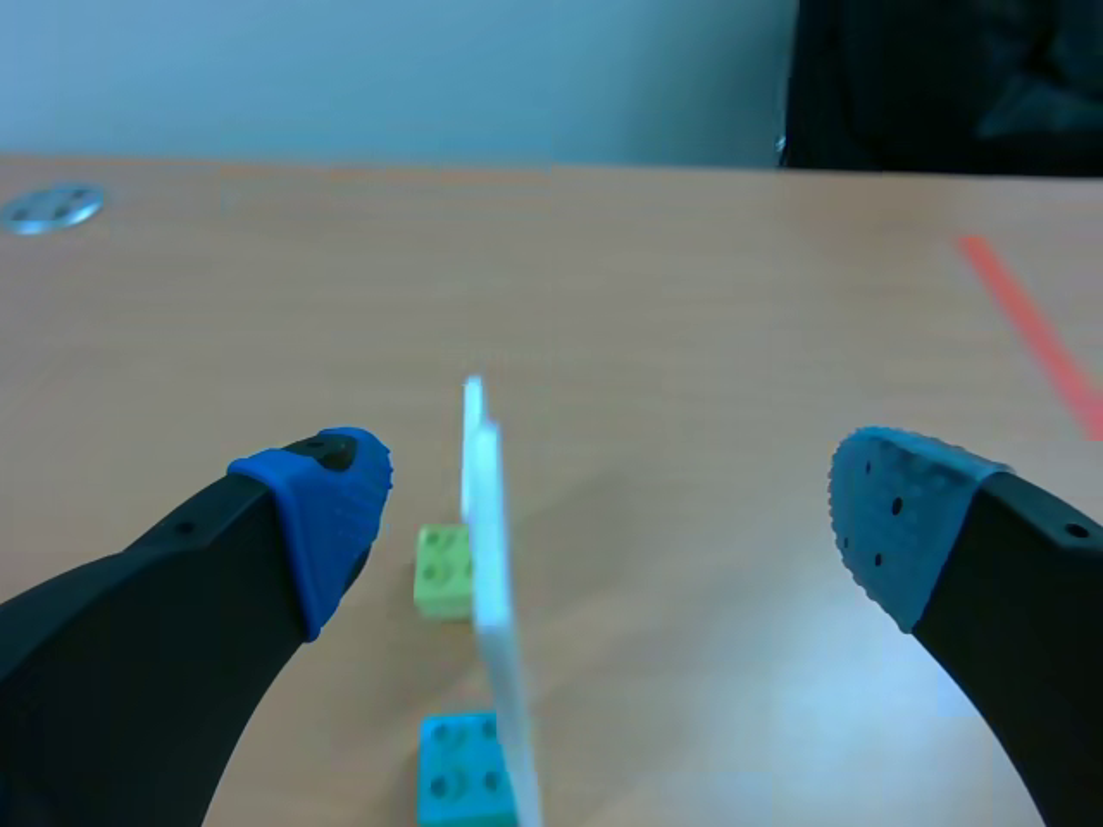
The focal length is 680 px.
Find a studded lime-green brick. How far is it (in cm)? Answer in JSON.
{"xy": [445, 567], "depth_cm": 27.5}
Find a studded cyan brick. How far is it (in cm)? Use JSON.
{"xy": [462, 779], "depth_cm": 21.6}
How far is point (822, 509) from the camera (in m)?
0.306
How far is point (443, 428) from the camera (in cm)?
35.1
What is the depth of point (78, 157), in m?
0.583
